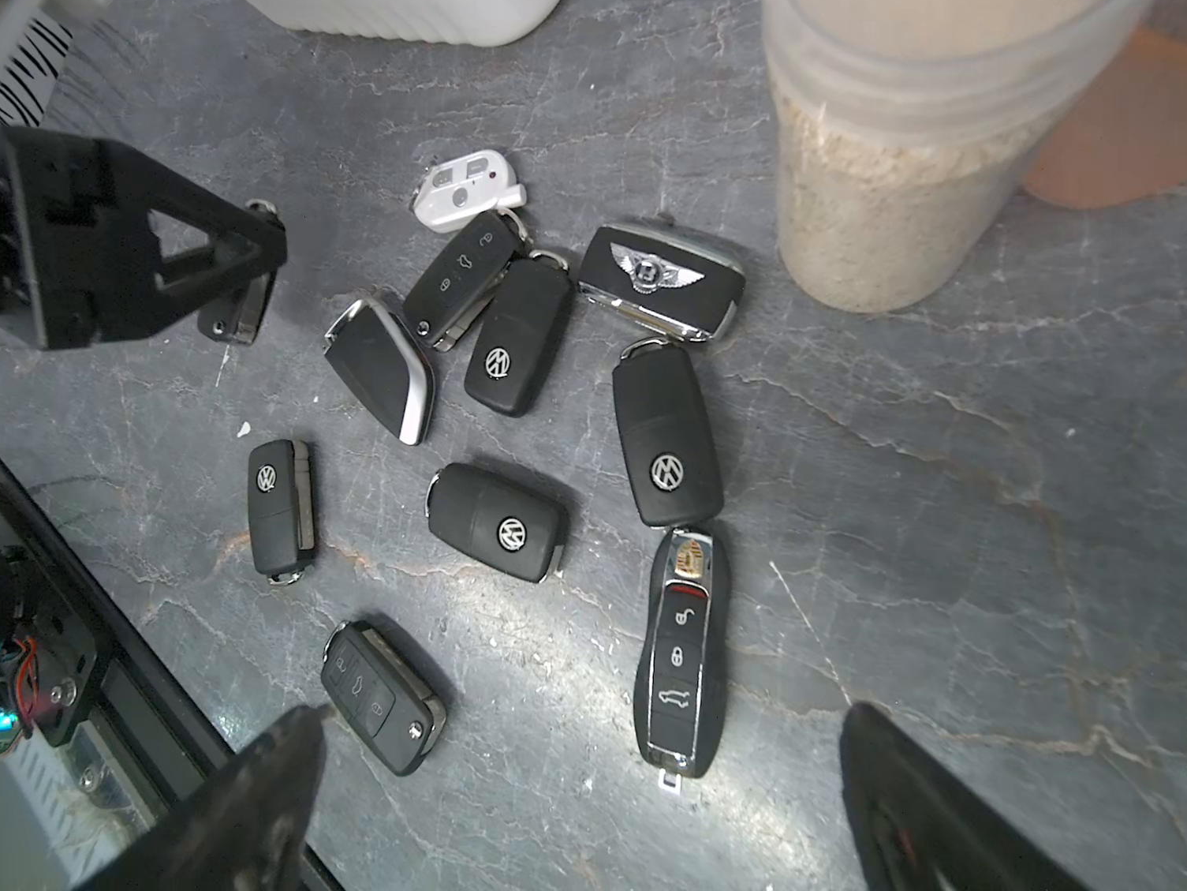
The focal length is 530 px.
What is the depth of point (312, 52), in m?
0.327
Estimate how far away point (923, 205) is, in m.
0.119
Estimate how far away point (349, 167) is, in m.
0.303
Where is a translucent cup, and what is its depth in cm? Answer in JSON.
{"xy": [938, 64], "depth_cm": 8.3}
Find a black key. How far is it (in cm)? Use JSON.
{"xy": [658, 399], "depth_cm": 20.2}
